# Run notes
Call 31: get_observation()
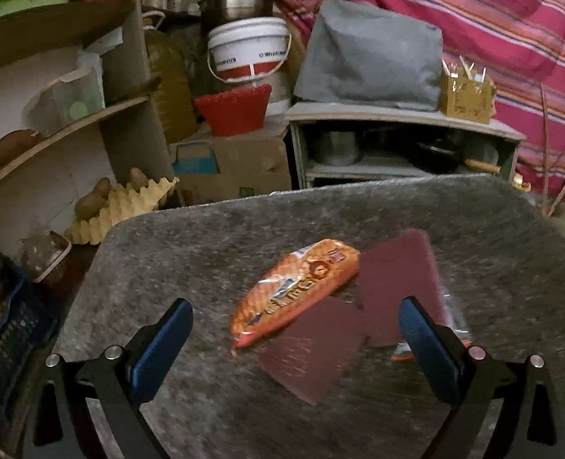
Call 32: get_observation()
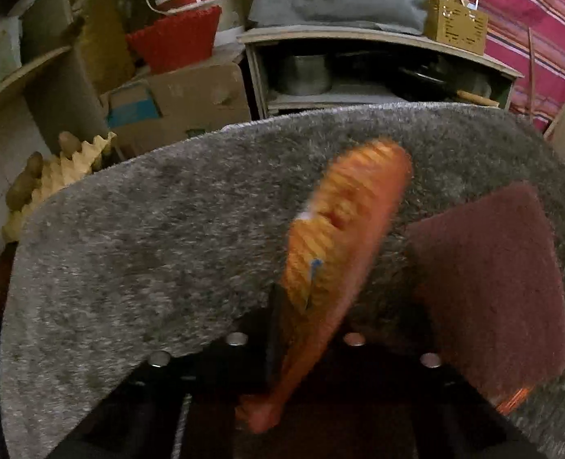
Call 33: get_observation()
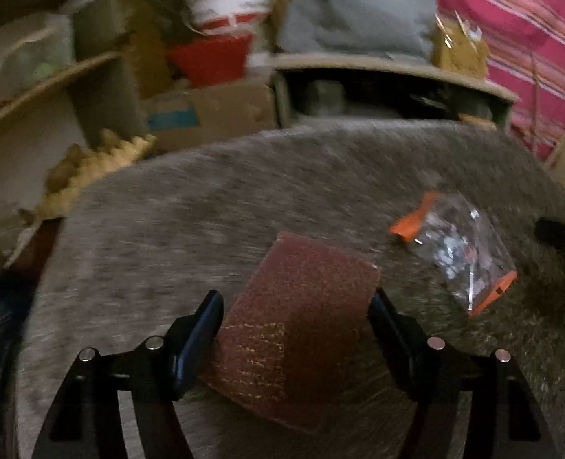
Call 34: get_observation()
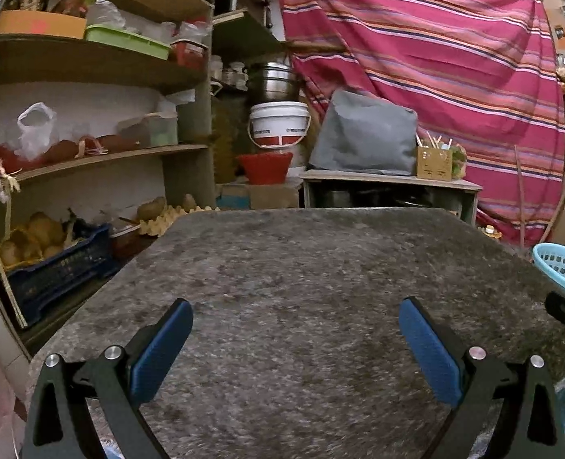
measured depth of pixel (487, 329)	0.185 m
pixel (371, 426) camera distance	0.128 m
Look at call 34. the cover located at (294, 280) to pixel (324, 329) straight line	0.109 m
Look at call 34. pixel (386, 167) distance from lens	0.981 m
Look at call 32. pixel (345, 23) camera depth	0.474 m
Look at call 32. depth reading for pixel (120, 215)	0.167 m
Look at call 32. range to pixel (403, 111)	0.223 m
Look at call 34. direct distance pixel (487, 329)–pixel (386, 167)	0.905 m
